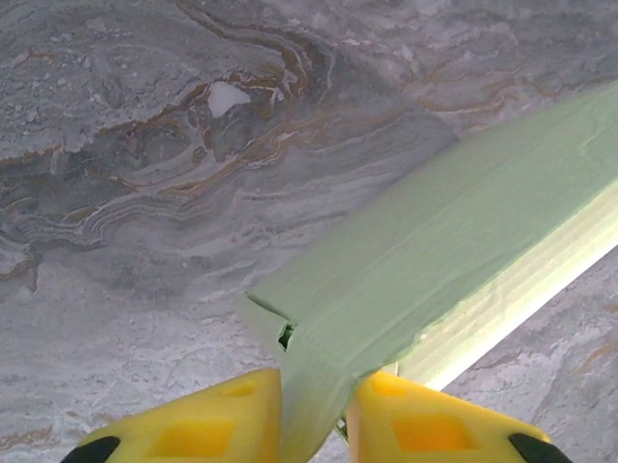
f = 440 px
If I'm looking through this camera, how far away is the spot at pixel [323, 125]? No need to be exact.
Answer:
0.24m from the camera.
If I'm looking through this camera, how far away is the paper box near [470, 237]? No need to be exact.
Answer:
0.11m from the camera.
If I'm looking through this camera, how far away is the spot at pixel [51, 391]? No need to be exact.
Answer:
0.21m from the camera.
